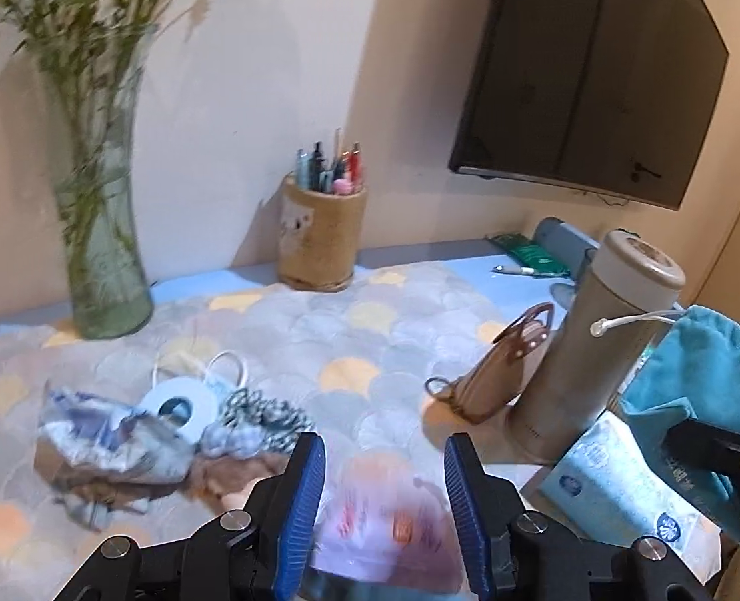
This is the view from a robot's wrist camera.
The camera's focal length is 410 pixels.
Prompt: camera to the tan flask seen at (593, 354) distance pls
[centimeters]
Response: About 26.1 cm.

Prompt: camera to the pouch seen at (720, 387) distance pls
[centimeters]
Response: About 13.6 cm.

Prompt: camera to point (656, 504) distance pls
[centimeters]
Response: About 22.2 cm.

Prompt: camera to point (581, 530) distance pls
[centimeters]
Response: About 25.4 cm.

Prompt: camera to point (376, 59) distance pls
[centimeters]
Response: About 42.4 cm.

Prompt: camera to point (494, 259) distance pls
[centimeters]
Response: About 65.3 cm.

